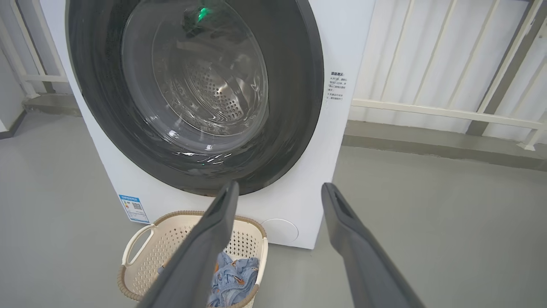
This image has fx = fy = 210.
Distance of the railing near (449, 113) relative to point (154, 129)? The distance is about 142.5 cm.
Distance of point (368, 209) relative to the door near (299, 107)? The distance is about 58.2 cm.
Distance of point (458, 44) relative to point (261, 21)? The distance is about 122.3 cm.
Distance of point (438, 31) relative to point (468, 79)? The distance is about 31.8 cm.
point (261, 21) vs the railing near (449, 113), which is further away It would be the railing near (449, 113).
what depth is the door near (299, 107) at Close to 33.5 cm.
